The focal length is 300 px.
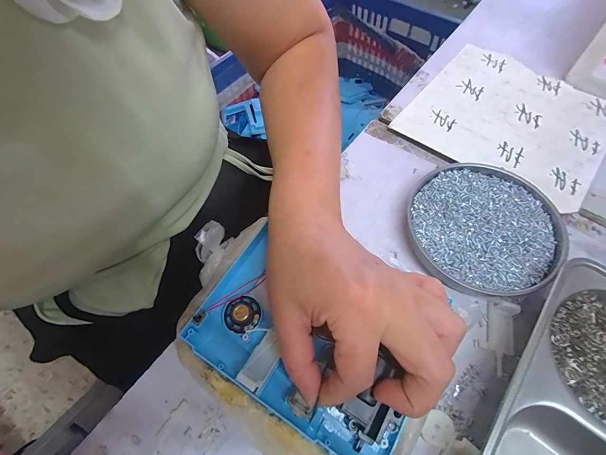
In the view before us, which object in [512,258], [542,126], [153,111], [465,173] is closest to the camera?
[153,111]

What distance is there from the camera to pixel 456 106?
0.384 m

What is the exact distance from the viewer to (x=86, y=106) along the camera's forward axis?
0.173m

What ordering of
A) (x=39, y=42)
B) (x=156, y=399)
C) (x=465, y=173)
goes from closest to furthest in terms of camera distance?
(x=39, y=42)
(x=156, y=399)
(x=465, y=173)

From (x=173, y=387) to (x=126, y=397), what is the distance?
0.037 meters

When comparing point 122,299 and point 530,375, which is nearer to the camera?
point 530,375

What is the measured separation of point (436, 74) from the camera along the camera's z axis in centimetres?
41.4

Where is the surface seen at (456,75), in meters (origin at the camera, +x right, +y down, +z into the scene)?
(0.208, -0.205, 0.411)

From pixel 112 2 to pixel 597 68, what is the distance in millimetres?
517

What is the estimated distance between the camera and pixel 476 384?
0.784 ft

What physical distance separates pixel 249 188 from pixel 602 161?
413 mm

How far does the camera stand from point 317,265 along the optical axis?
0.171 metres

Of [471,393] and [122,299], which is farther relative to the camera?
[122,299]

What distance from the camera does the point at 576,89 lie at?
39.0 centimetres

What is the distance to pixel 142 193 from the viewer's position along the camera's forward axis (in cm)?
22.1

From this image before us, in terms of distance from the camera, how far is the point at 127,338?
1.383ft

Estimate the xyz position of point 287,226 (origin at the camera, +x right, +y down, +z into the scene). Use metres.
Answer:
(-0.010, -0.001, 0.195)

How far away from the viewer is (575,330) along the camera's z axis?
0.228 m

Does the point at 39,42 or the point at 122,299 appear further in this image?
the point at 122,299

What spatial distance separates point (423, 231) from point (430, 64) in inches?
10.98

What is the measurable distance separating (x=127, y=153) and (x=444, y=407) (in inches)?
11.45

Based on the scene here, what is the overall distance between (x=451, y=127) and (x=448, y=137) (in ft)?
0.058

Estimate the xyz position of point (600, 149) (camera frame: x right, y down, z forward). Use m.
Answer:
(0.333, -0.087, 0.339)
